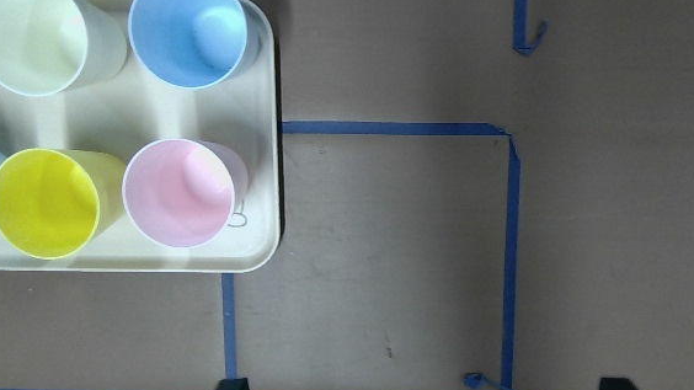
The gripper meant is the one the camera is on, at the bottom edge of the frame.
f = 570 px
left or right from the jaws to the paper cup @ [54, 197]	Left.
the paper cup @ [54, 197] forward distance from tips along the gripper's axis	28 cm.
